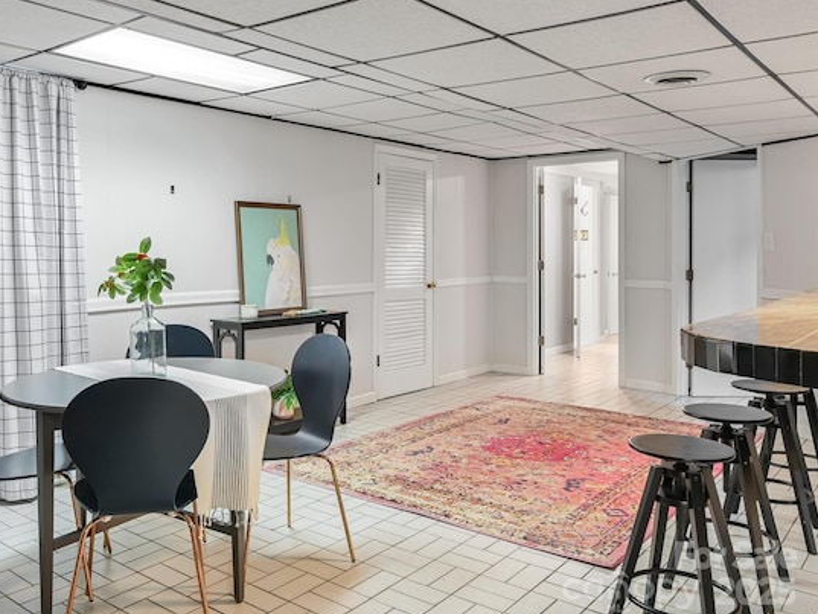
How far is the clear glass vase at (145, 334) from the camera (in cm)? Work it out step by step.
Edge pixels: (147, 301), (147, 375)
Actual span ≈ 33.1 cm
Span in the image = 375 - 301 = 74 px
Focal length ≈ 750 px
Depth = focal length * actual span / span in the image = 750 * 33.1 / 74 = 335.5 cm
